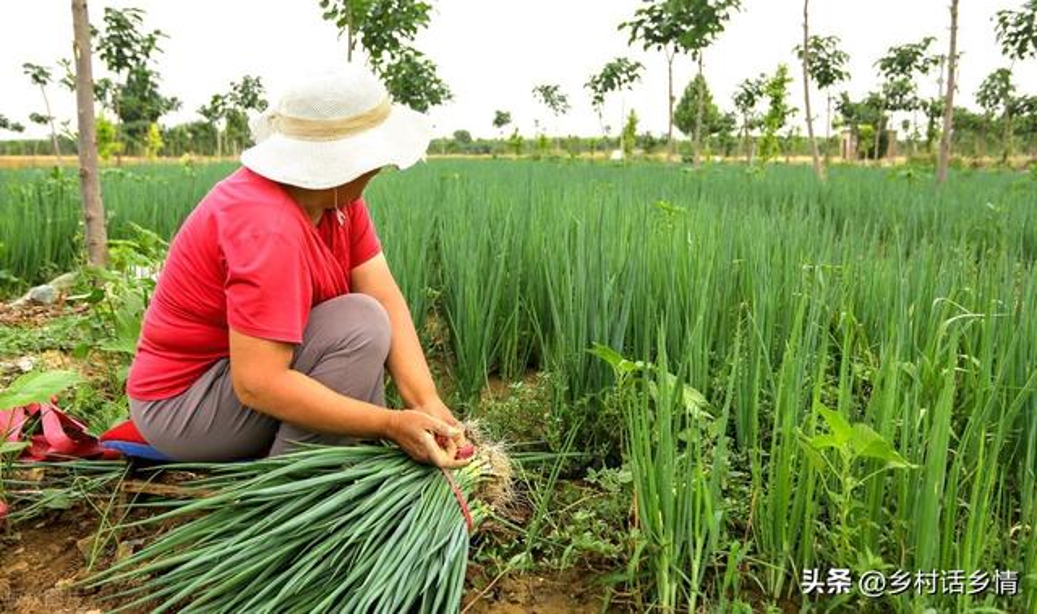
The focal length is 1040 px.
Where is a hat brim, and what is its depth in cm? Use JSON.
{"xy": [342, 153], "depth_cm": 183.1}
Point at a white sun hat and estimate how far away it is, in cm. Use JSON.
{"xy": [336, 132], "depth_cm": 184.3}
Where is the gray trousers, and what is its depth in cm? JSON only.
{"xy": [256, 433], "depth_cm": 197.3}
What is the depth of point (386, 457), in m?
1.85
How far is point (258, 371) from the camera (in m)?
1.77
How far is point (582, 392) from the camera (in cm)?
225.8
